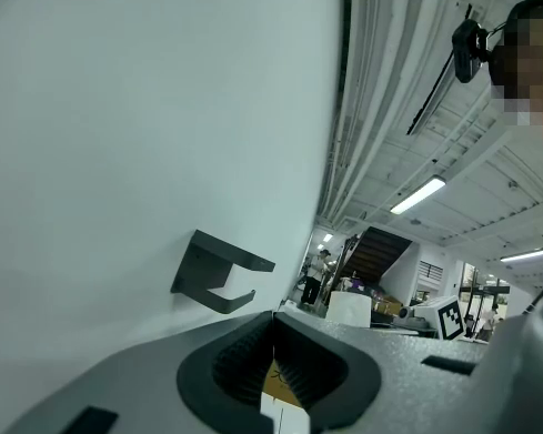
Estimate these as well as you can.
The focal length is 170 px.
From the camera's point of view, is the point at (x=368, y=254) more than 2000 mm away? (yes/no)

yes

For the log: distance between the point at (x=242, y=97) and the point at (x=368, y=254)?

~4743 mm

Depth of the holder located at (x=217, y=273) from the viewer?

~307 mm

Which is farther away in this picture, the point at (x=290, y=243) or the point at (x=137, y=226)?

the point at (x=290, y=243)

Along the viewing direction, how far away is the point at (x=215, y=210)?

~253 mm

How far into the scene is the point at (x=347, y=158), counting from the camera?

~1969 mm

Estimate the real-world distance between the holder located at (x=217, y=273) and the point at (x=347, y=158).

~2144 mm

